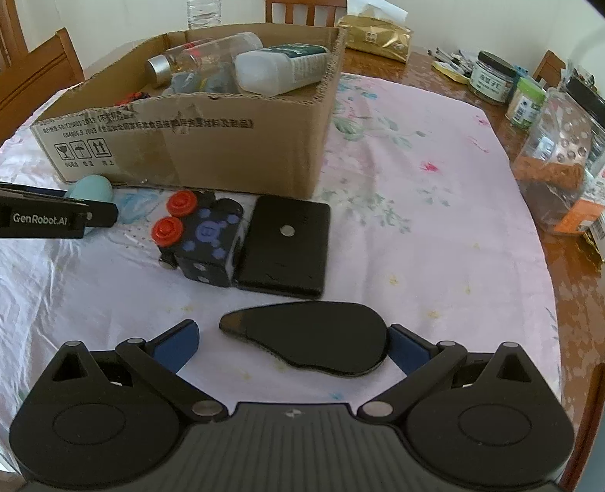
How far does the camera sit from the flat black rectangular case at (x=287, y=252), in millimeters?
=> 166 mm from the camera.
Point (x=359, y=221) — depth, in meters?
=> Around 0.192 m.
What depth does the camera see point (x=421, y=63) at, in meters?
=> Approximately 0.423 m.
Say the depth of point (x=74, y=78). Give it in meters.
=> Its depth is about 0.409 m.
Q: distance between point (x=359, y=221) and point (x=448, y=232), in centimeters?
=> About 6.9 cm, straight-line.
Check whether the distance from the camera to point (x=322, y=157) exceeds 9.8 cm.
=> yep
